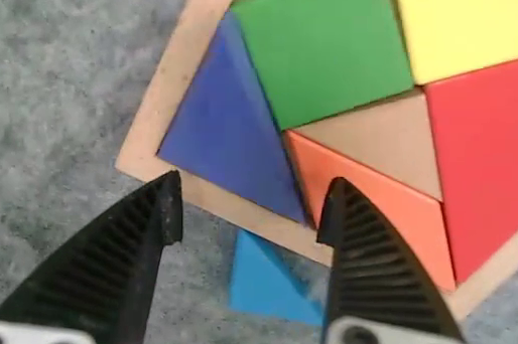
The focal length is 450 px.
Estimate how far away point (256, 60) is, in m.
0.12
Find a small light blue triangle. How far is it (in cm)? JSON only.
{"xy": [268, 282], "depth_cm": 15.7}
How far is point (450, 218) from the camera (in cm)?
13.5
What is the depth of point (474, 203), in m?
0.13
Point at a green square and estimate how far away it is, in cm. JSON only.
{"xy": [324, 40], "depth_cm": 11.7}
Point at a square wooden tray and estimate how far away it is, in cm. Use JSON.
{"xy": [188, 66], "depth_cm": 12.4}
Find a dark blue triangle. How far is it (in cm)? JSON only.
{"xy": [223, 122], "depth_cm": 13.0}
